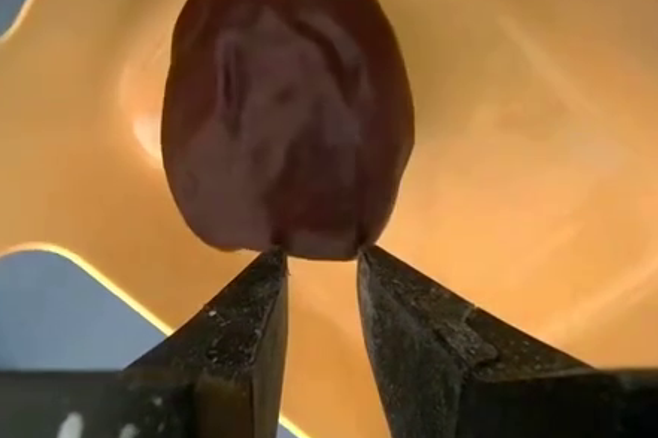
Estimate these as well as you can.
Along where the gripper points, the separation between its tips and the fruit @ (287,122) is 0.6 centimeters.
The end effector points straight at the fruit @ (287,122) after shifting 1.0 centimeters to the left and 3.1 centimeters up.
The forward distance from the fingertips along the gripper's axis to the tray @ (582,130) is 4.3 centimeters.
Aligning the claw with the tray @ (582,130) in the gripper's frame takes 7.8 centimeters to the right and 2.0 centimeters up.
